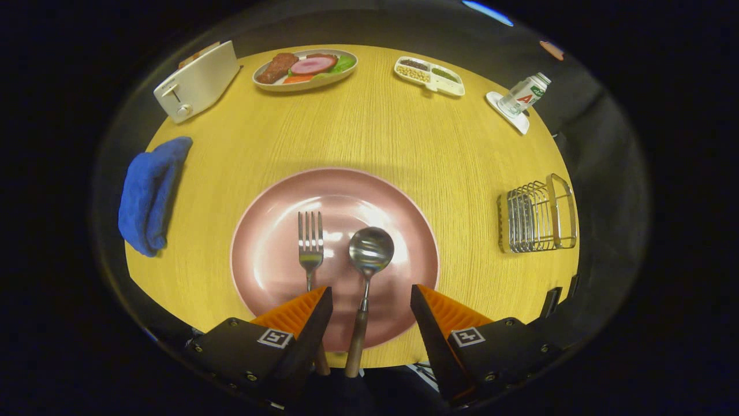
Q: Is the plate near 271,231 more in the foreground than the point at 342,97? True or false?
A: true
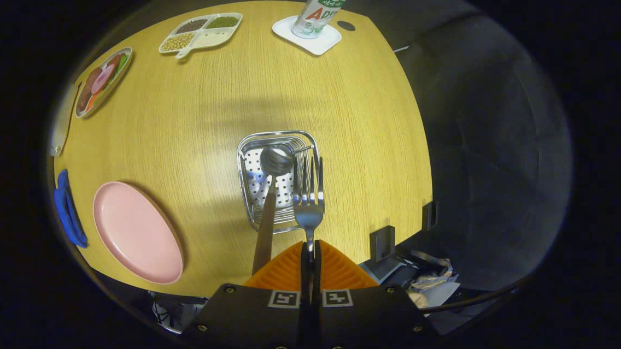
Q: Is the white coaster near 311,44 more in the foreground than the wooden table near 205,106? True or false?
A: false
